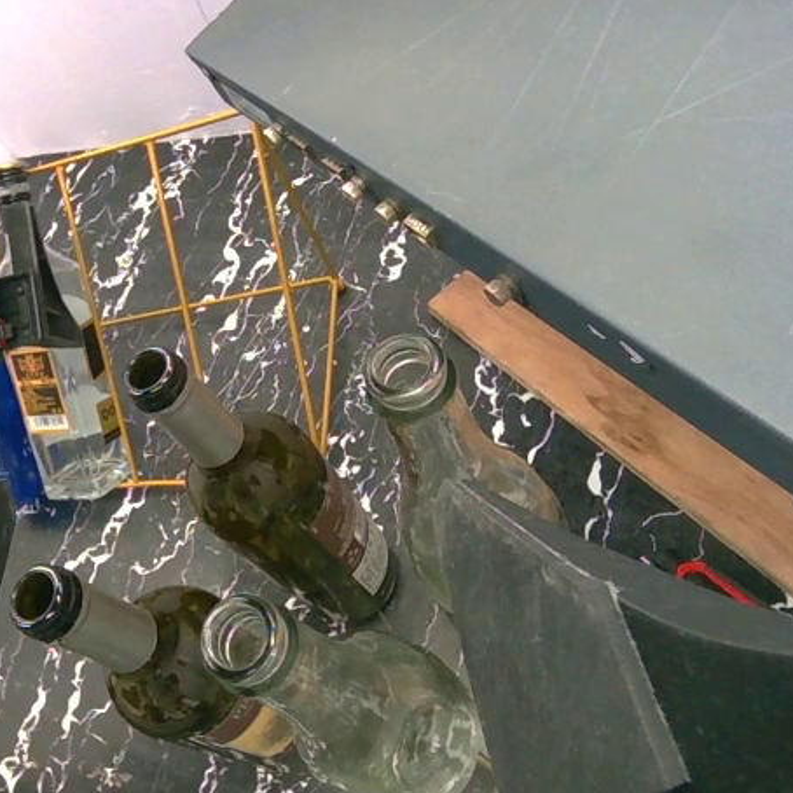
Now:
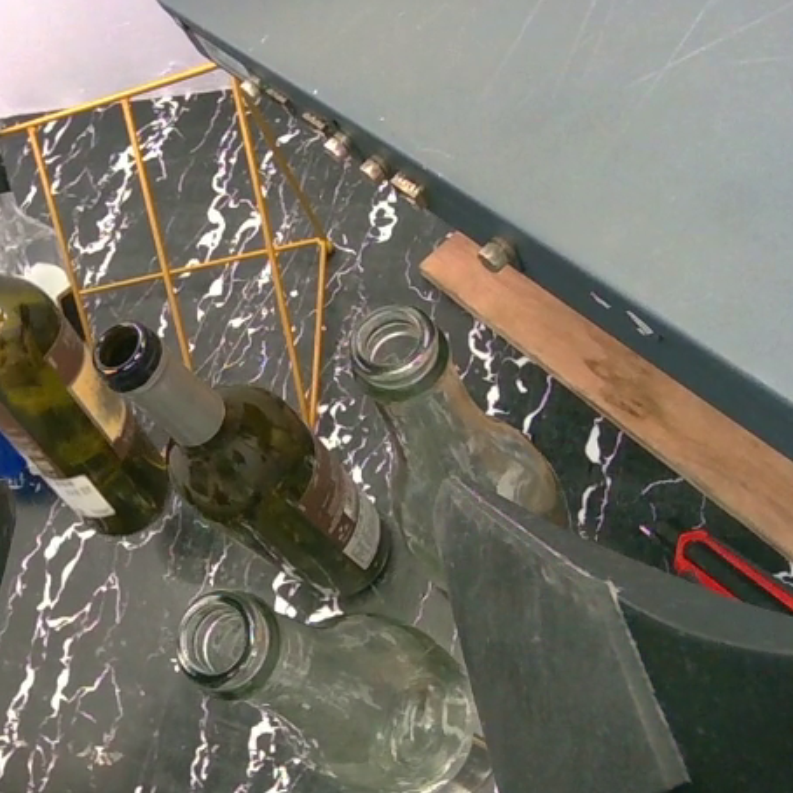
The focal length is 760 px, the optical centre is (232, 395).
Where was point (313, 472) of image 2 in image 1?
[325, 496]
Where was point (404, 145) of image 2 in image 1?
[415, 189]
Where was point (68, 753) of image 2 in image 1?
[78, 775]
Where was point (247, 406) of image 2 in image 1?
[264, 431]
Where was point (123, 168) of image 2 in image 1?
[141, 207]
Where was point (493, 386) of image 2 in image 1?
[498, 421]
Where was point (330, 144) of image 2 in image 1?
[347, 186]
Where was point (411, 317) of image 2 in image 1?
[422, 345]
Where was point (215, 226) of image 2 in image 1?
[230, 263]
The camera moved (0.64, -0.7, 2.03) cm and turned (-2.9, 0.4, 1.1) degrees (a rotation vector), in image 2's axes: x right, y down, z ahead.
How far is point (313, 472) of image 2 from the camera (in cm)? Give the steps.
Match in image 1: (325, 496)
Lens distortion: small
Corrected for the turn = (325, 496) rotated by (2.9, -0.4, -1.1) degrees = (321, 455)
Disparity in y = 455 − 472 = -17 px
Pixels from centre = 455 − 395 = 60 px
Depth = (focal length × move down − pixels from centre × move ahead) ÷ disparity = (760 × (-0.7) − 60 × 2.03) ÷ (-17) = (-532 − 121.8) ÷ (-17) = -653.8 ÷ (-17) = 38.5 cm
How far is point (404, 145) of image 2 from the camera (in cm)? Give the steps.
Match in image 1: (415, 189)
Lens distortion: small
Corrected for the turn = (415, 189) rotated by (2.9, -0.4, -1.1) degrees = (408, 144)
Disparity in x = 408 − 404 = 4 px, too small to triangulate
Depth ≈ 26.7 cm
